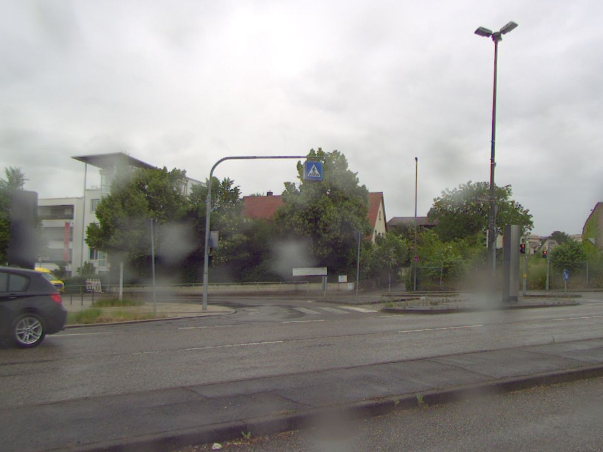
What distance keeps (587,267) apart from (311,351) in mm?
37897

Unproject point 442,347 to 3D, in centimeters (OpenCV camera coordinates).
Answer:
(241, 200, 924)

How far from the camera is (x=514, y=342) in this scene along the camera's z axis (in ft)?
32.7

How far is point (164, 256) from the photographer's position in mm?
49494

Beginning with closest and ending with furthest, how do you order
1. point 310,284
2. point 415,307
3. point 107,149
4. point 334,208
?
point 415,307 → point 334,208 → point 310,284 → point 107,149

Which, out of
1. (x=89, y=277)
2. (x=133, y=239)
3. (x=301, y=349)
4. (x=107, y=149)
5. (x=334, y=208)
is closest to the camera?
(x=301, y=349)

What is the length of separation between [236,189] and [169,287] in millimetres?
23265

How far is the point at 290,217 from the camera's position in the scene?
42.4 metres

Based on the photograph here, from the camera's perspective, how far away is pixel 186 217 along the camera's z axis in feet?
158

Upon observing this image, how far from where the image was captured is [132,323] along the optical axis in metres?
12.9

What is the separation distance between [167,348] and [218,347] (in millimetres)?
867

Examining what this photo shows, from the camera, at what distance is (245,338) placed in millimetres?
10191

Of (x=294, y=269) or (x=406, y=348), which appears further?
(x=294, y=269)

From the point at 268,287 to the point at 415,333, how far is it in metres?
35.9

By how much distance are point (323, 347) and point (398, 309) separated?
8.28 metres

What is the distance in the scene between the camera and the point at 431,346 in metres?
9.32

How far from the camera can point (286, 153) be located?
2389cm

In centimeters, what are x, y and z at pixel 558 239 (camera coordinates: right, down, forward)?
(1922, 101, 4133)

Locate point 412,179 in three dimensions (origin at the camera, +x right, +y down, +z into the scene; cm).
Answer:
(878, -357, 4355)

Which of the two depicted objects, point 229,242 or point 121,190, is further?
point 229,242

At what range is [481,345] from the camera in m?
9.42

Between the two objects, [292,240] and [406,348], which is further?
[292,240]

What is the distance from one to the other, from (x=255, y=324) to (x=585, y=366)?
7.12 m
